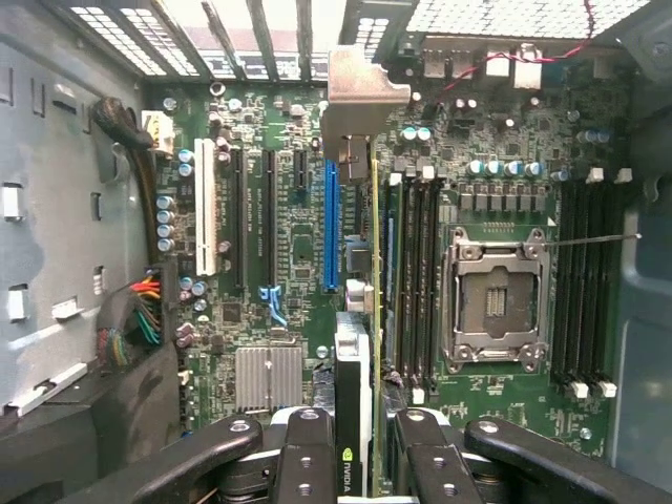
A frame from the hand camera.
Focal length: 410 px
Operator: I'm trying to figure out if the surface at (179, 55) or the motherboard at (295, 210) is closer to the camera. Which?
Robot: surface at (179, 55)
Operator: Find the real distance, not the image one, between the surface at (39, 423) and the motherboard at (295, 210). (in centimeters) Number only.
Robot: 17.8
Operator: Camera-to-surface at (39, 423) range in centimeters? Number only.
Robot: 15.0
Operator: depth from camera for the surface at (599, 391)
(in centimeters) Number only.
Robot: 28.2
Operator: Of the two, the surface at (509, 352) and the surface at (56, 475), which is closest to the camera?
Robot: surface at (56, 475)
